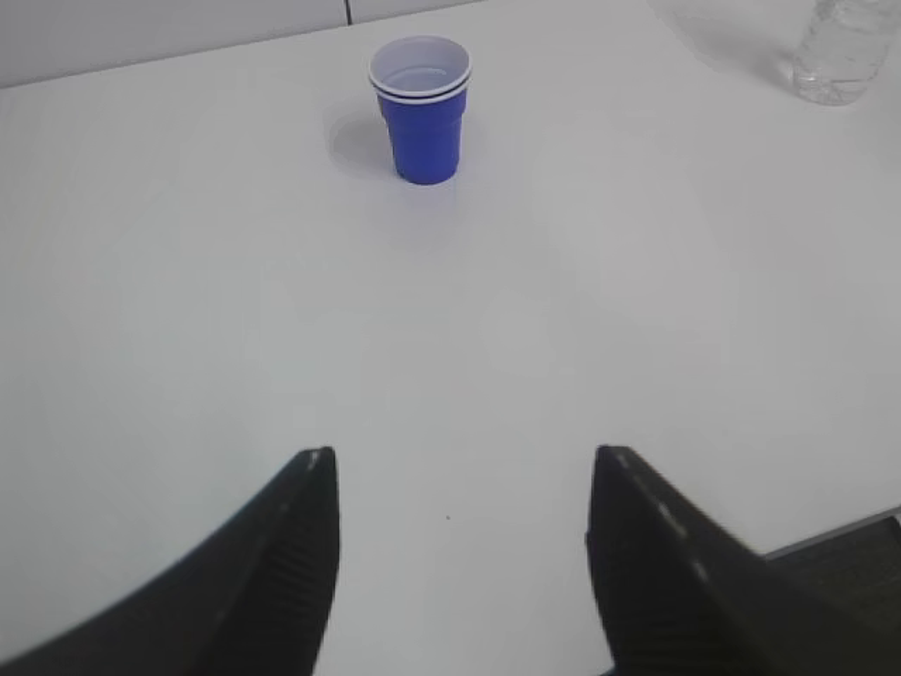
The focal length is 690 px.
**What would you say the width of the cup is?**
Somewhere near 6.0 centimetres.

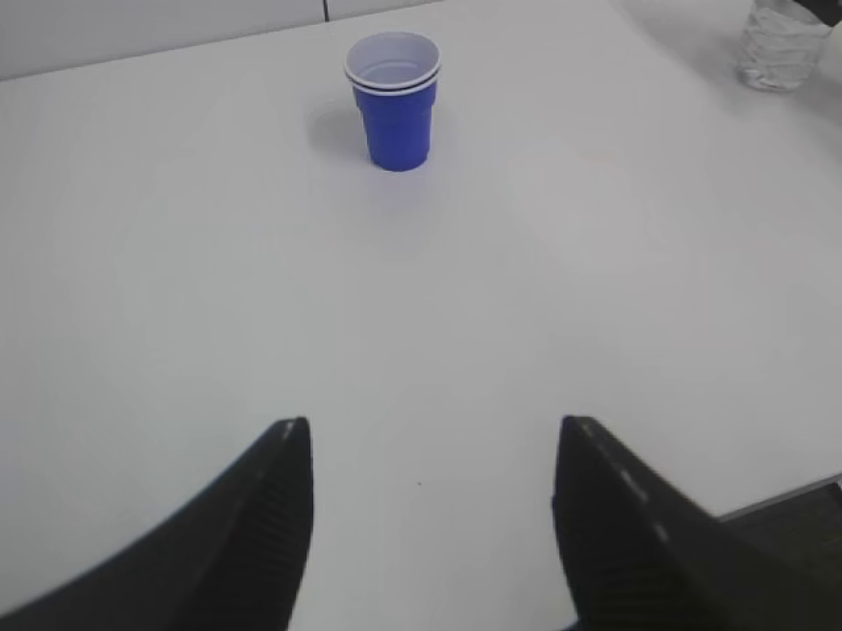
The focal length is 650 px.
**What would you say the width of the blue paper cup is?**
Somewhere near 5.9 centimetres.

